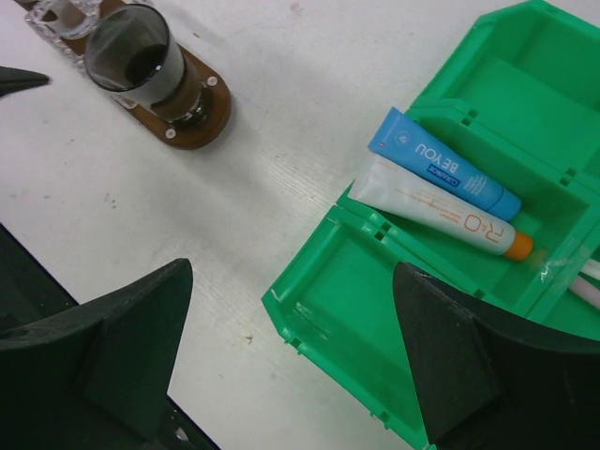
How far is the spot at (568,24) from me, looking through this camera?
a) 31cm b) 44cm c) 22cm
a
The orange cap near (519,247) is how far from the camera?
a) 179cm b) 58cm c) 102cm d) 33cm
d
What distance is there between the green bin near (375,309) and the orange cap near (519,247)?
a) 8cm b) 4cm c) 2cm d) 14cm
d
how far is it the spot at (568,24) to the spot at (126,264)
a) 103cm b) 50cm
b
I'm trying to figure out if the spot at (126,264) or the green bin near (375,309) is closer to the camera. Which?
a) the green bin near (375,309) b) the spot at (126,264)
a
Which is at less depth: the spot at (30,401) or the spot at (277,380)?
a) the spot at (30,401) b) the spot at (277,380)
a
